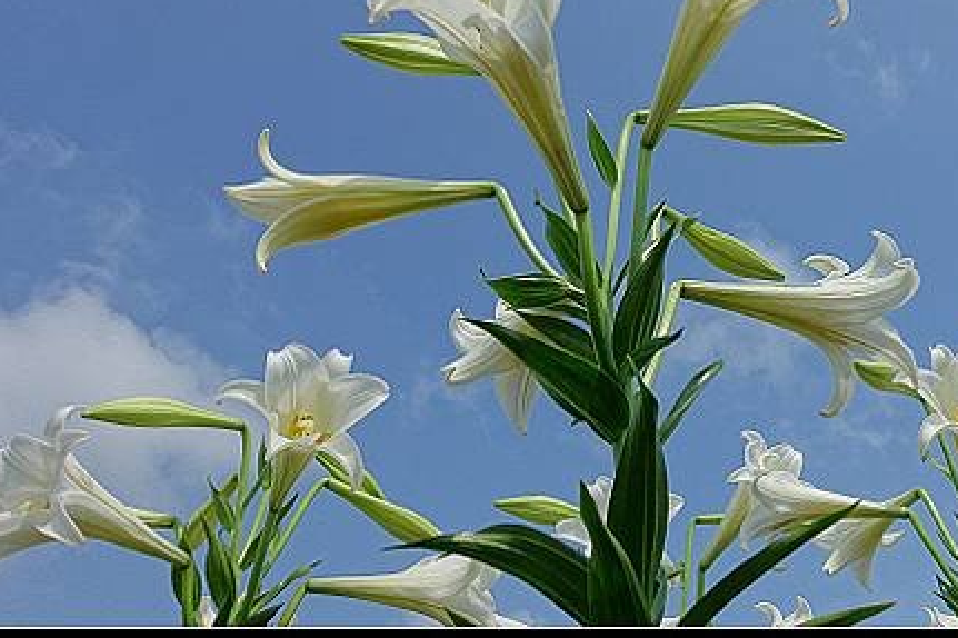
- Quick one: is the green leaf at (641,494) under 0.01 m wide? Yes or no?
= No
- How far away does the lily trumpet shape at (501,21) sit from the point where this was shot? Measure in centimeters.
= 97.7
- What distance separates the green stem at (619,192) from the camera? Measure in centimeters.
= 102.0
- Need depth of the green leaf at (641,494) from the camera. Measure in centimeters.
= 88.4
